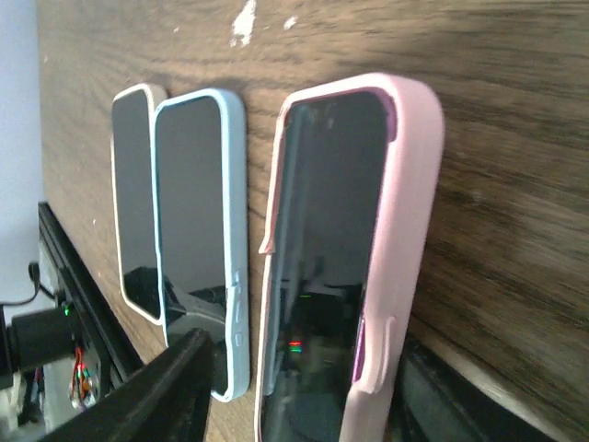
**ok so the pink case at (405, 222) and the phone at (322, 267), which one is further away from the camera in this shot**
phone

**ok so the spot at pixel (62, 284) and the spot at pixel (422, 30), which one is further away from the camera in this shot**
spot at pixel (62, 284)

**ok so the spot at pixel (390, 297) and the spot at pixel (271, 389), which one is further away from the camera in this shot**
spot at pixel (271, 389)

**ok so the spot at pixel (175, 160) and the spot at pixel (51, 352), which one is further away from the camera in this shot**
spot at pixel (51, 352)

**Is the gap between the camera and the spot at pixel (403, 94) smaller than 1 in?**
no

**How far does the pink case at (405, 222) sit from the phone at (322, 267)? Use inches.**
1.6

